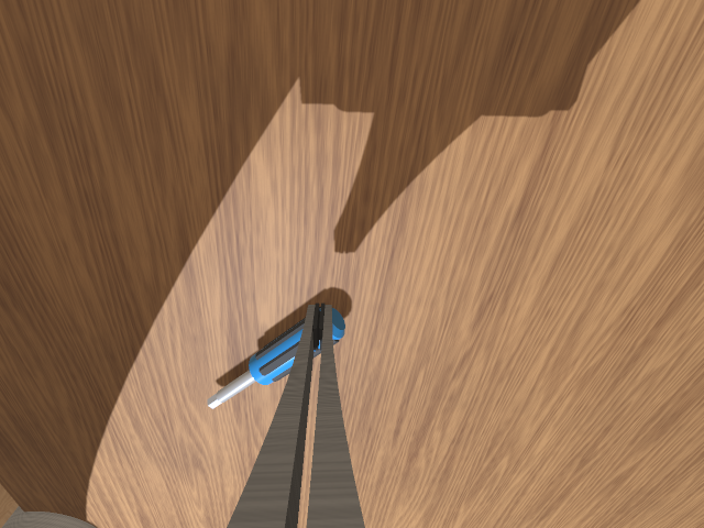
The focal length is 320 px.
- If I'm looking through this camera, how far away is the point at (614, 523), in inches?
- It's roughly 12.3 in from the lens.
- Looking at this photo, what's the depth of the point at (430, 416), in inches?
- Somewhere near 9.1 in.
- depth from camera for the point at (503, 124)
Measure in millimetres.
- Maybe 133 mm.
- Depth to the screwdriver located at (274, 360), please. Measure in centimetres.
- That's 17.4 cm.
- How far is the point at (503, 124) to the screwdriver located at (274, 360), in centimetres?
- Best guess: 15.8 cm.
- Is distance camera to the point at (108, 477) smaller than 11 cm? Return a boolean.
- false
